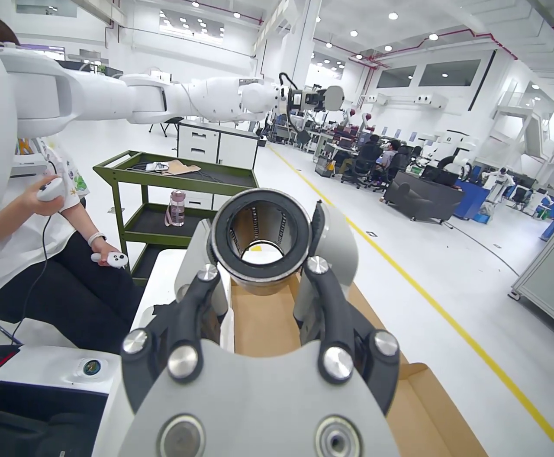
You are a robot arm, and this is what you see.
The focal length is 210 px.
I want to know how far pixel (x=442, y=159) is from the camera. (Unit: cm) 272.4 cm
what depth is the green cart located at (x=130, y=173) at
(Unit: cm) 85.8 cm
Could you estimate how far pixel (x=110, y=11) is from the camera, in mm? 4891 mm
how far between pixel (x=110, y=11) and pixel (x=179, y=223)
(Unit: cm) 756.0 cm
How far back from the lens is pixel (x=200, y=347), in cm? 6.1 cm
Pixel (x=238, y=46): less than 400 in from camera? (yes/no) yes
